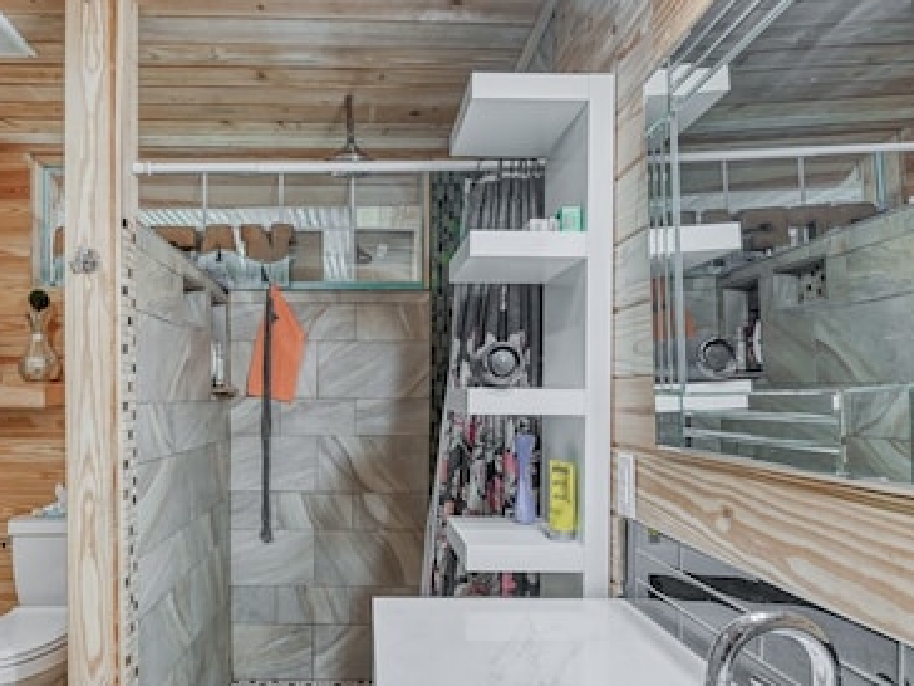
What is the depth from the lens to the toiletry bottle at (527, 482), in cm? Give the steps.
Edge pixels: (526, 430), (525, 524)
Actual span parallel to the image plane ≈ 24.1 cm
Apparent span = √((526 − 525)² + (524 − 430)²) = 94 px
Focal length ≈ 660 px
Depth = focal length × actual span / apparent span = 660 × 24.1 / 94 = 169.2 cm
